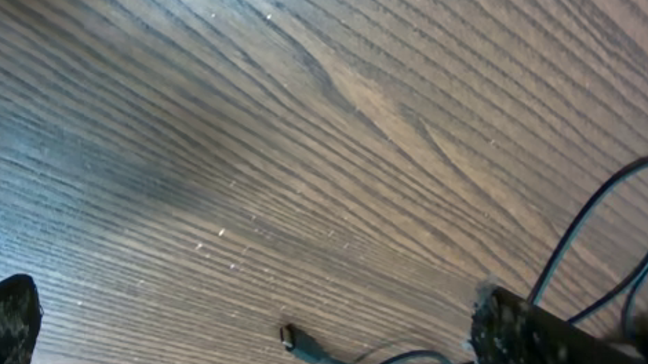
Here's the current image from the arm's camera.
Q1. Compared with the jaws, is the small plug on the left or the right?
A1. Right

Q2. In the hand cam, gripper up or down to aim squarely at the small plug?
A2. Down

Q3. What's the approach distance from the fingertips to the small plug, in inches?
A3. 3.6 inches

